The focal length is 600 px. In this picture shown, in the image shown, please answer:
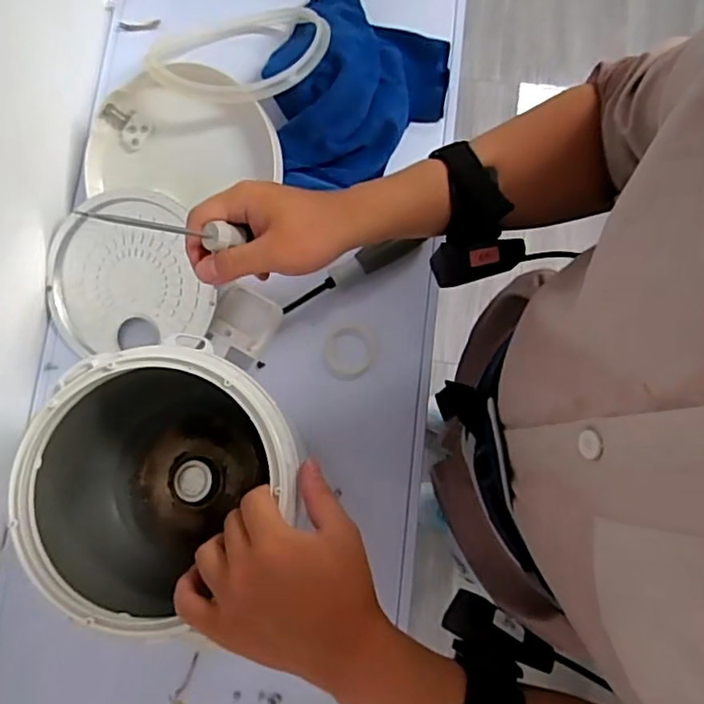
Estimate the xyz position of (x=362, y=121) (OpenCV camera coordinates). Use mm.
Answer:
(11, -238, 622)

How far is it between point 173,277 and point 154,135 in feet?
0.508

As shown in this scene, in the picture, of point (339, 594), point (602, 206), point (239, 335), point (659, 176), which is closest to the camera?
point (659, 176)

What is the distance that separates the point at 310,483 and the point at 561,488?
0.545 ft

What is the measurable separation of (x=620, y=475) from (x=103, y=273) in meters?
0.535

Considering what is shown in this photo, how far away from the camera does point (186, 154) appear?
63.5 cm

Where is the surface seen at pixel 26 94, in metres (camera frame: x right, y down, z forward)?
(-0.380, -0.302, 0.706)

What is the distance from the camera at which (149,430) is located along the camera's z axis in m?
0.560

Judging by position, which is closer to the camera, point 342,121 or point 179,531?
point 179,531

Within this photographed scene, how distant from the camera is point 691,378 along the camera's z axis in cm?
25.7

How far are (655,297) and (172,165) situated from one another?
0.520 meters

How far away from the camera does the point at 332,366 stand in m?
0.624

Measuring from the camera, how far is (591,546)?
0.326 m

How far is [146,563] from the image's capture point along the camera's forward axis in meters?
0.516

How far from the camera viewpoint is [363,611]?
366mm

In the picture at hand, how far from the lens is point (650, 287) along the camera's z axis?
0.279m

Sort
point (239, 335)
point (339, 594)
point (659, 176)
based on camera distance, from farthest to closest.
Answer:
point (239, 335) > point (339, 594) > point (659, 176)

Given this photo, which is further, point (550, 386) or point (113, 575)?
point (113, 575)

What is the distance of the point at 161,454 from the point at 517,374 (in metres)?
0.316

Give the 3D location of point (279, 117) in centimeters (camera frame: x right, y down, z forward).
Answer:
(-7.7, -24.9, 63.9)

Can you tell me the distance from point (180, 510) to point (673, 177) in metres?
0.440

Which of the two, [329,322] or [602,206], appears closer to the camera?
[602,206]

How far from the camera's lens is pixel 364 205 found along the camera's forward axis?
0.455m
